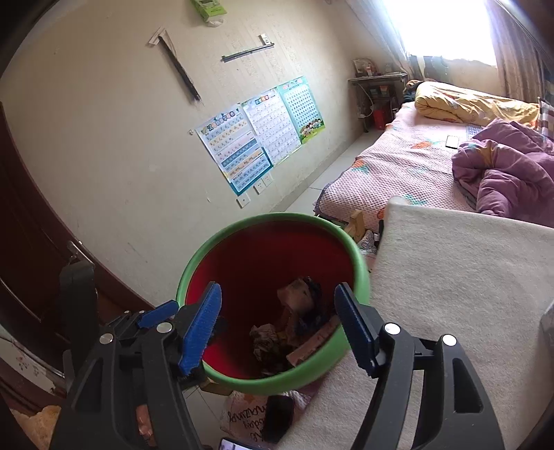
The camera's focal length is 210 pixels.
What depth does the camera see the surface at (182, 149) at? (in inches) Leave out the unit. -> 44.8
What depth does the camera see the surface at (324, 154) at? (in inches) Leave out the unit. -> 78.1
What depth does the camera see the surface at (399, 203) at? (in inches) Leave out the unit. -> 11.5
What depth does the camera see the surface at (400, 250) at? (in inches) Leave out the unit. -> 9.3
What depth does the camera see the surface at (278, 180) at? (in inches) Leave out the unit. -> 66.6
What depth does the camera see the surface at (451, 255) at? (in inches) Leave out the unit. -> 7.7
